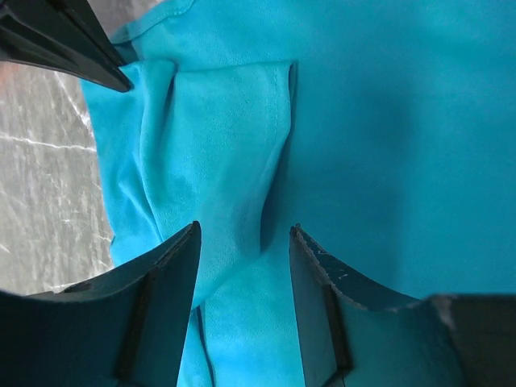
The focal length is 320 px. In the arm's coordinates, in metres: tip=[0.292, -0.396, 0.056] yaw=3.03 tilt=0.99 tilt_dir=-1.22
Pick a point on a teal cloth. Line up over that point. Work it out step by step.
Teal cloth: at (393, 168)
Going straight down, the gripper lands at: (283, 225)
Error right in the picture ≈ 0.058 m
Error up in the picture ≈ 0.032 m
Picture right, in the arm's axes = (cos(yaw), sin(yaw)) = (cos(3.03), sin(3.03)) = (-0.994, 0.111)
Picture up, in the arm's axes = (-sin(yaw), cos(yaw)) = (-0.111, -0.994)
Move = error right * picture right + error up * picture up = 0.058 * (-0.994, 0.111) + 0.032 * (-0.111, -0.994) = (-0.061, -0.025) m
Target = tip + move = (0.292, -0.396) + (-0.061, -0.025) = (0.231, -0.421) m
Length of the move = sqrt((-0.061)^2 + (-0.025)^2) = 0.066 m
Lined up to begin with (within 0.02 m)? 0.066 >= 0.02, so no
